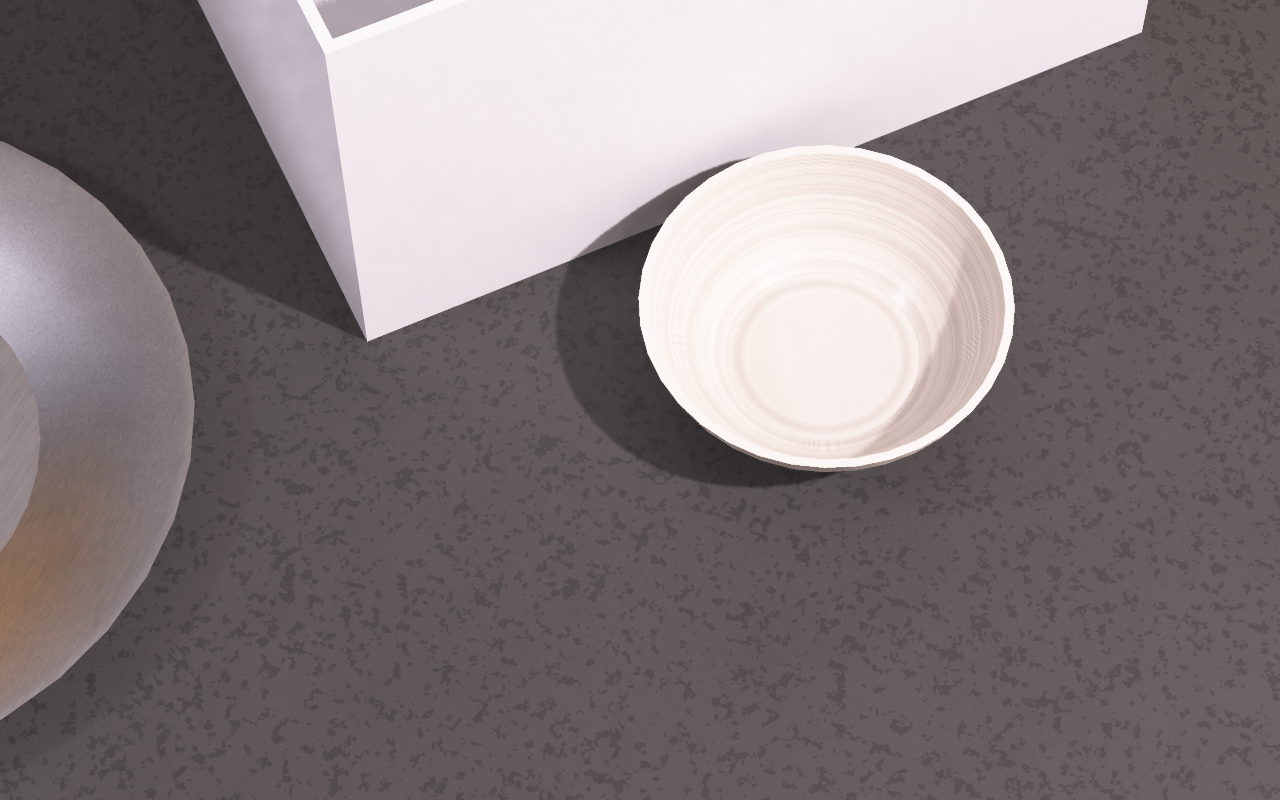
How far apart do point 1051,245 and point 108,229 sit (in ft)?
1.060

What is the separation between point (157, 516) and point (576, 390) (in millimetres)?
148

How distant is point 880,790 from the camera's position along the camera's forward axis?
1.135m

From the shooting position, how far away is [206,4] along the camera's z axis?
1.270 metres

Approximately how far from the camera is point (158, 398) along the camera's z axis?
1187 mm

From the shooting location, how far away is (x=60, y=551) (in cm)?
116.7

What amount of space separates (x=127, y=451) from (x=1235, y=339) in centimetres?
37.5

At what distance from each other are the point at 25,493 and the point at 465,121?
0.197m

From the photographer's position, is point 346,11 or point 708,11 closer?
point 708,11

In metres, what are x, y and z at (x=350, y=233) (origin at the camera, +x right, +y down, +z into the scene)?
(-0.094, -0.054, 1.158)

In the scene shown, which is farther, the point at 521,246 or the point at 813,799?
the point at 521,246

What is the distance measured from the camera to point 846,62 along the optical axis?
120.5 centimetres

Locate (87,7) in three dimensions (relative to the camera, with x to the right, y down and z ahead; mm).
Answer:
(-199, -141, 1286)

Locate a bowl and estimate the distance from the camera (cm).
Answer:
(826,307), 121.8 cm

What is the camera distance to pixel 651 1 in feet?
3.683

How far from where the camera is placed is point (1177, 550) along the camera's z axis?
117.6 cm

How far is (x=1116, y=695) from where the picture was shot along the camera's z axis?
1150 mm

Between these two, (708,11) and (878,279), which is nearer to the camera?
(708,11)
